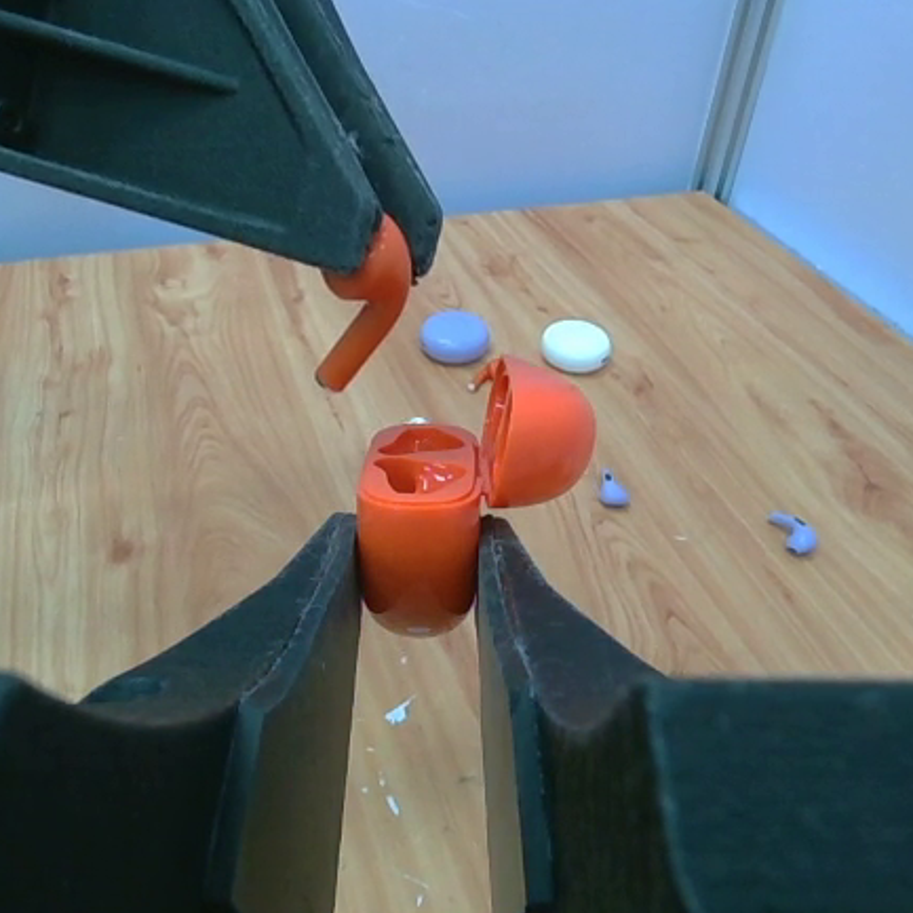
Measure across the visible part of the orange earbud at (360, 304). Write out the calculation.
True size: about 1.4 cm
Opposite edges: (323, 275), (391, 328)
Size in the image = sqrt((391 - 323)^2 + (328 - 275)^2) = 86 px
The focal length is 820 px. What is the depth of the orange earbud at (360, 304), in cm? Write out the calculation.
Distance from the camera = focal length * true size / size in the image = 820 * 1.4 / 86 = 13.3 cm
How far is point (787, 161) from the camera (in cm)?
77.9
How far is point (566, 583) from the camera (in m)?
0.431
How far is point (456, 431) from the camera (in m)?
0.146
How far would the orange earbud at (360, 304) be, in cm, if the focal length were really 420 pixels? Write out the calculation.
Distance from the camera = focal length * true size / size in the image = 420 * 1.4 / 86 = 6.8 cm
